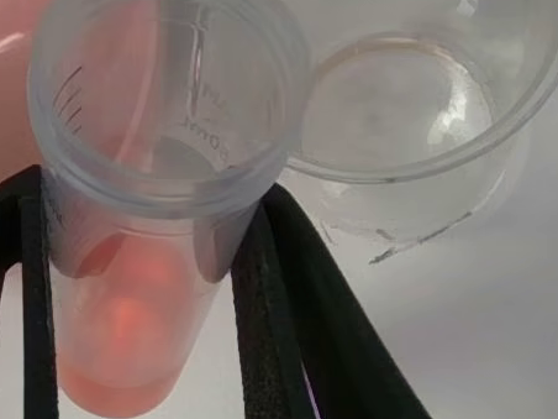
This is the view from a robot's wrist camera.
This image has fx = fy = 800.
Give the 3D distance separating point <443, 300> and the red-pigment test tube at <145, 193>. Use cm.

approx. 19.9 centimetres

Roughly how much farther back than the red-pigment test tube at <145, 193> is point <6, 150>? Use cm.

approx. 21.1 centimetres

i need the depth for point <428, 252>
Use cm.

approx. 28.1 centimetres

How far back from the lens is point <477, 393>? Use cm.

approx. 27.2 centimetres

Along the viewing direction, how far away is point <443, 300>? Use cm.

approx. 27.8 centimetres

